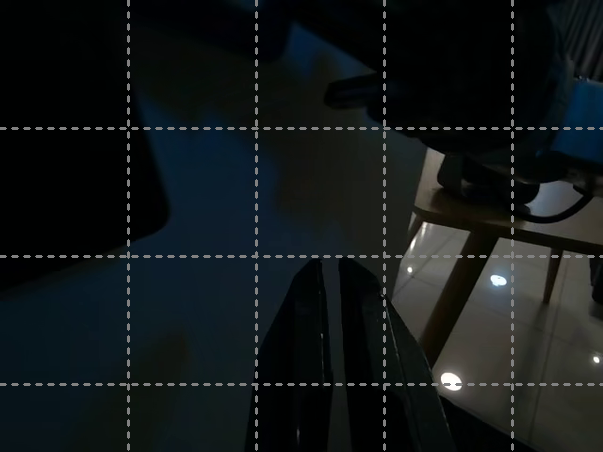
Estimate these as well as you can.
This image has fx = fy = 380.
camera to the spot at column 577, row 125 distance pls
6.7 inches.

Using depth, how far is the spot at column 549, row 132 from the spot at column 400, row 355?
5.7 inches.

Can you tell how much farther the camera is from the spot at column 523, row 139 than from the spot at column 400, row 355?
3.4 inches.

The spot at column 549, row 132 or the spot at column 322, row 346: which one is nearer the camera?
The spot at column 322, row 346.

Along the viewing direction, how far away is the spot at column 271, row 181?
7.2 inches.

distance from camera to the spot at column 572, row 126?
6.7 inches.

